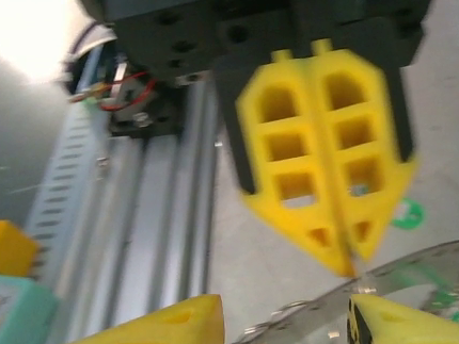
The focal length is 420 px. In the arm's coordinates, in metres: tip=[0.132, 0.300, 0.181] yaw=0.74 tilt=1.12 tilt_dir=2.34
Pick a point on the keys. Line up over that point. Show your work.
Keys: pixel (405, 214)
Spot straight below the gripper: below the picture
Gap right in the picture ≈ 0.073 m
Gap up in the picture ≈ 0.118 m
Picture right, in the arm's axes = (cos(yaw), sin(yaw)) = (cos(0.74), sin(0.74)) = (0.738, 0.674)
Picture up, in the arm's axes = (-sin(yaw), cos(yaw)) = (-0.674, 0.738)
Move = gap right · picture right + gap up · picture up = 0.073 · (0.738, 0.674) + 0.118 · (-0.674, 0.738) = (-0.026, 0.136) m
New position = tip + move = (0.132, 0.300) + (-0.026, 0.136) = (0.106, 0.436) m
Length of the move = √((-0.026)² + 0.136²) = 0.138 m
Lined up to begin with (within 0.02 m)? 0.138 ≥ 0.02, so no
